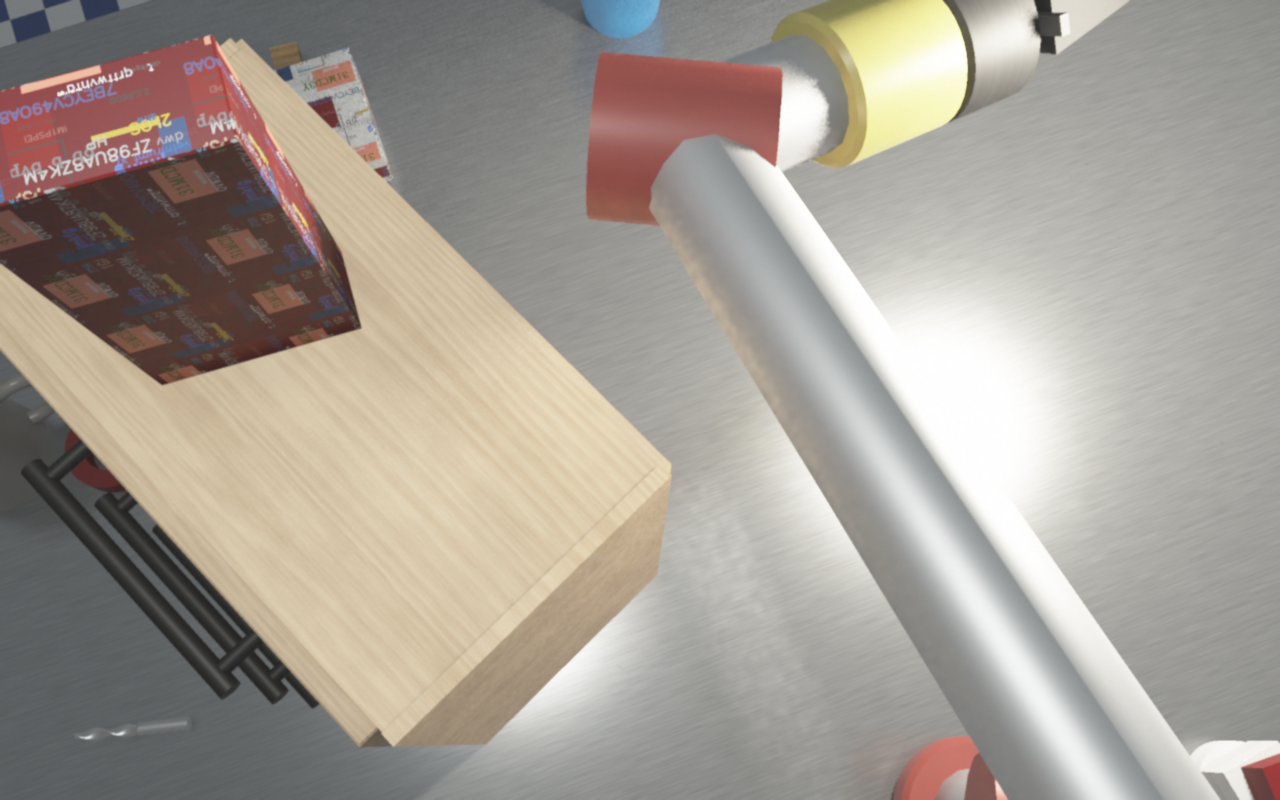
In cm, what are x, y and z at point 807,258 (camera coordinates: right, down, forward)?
(6.4, -5.4, 50.7)

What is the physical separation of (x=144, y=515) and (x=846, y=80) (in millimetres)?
594

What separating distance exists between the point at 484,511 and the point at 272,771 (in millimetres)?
410

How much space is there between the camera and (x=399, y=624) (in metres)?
0.554

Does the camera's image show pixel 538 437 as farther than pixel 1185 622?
No

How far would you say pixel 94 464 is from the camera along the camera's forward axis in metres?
0.924

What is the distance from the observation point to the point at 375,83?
1.004 m

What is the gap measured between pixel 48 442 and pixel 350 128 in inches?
11.99

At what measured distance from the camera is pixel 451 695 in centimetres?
56.0

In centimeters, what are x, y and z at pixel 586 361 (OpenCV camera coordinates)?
(-3.8, -2.8, 95.0)

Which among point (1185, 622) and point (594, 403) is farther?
point (1185, 622)

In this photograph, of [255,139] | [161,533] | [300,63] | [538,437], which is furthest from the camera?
[300,63]

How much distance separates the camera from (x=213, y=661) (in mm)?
592

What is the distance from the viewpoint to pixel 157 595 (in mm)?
600

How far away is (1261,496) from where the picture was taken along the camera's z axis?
92.8cm

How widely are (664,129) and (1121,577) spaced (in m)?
0.542

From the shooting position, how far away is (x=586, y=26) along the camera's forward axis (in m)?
1.016
